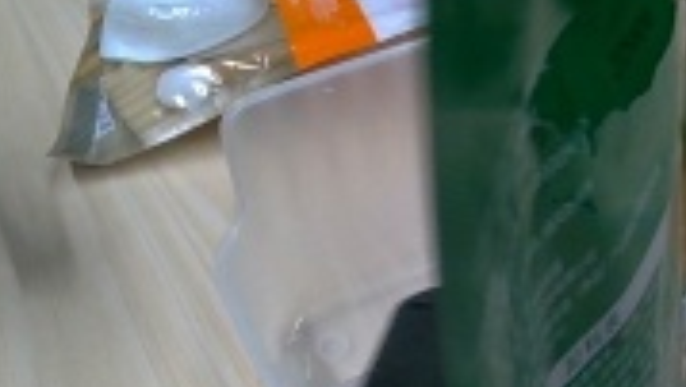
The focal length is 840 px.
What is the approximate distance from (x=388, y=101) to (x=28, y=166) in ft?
0.651

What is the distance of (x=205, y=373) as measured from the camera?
12.08 inches

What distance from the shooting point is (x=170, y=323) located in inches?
12.88

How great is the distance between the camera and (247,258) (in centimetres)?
29.0

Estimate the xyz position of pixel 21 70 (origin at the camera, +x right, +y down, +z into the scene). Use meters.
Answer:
(-0.157, -0.059, 0.471)

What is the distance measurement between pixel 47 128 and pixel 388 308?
204 millimetres

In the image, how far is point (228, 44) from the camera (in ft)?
1.352

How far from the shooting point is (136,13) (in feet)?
1.434

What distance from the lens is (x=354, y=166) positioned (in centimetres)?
29.3

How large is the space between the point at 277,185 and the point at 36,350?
11.6cm

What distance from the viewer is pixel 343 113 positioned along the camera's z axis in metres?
0.281

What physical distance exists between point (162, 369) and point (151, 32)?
0.588 feet

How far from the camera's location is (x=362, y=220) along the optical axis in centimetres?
30.6

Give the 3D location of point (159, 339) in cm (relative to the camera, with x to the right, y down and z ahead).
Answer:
(-6.6, 5.4, 32.3)

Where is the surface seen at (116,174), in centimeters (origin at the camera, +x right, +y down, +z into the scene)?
(-9.6, -0.7, 39.7)

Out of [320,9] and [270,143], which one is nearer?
[270,143]

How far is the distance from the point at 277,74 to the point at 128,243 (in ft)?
0.313

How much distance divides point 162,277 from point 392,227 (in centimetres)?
9.6

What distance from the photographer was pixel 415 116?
0.958 feet
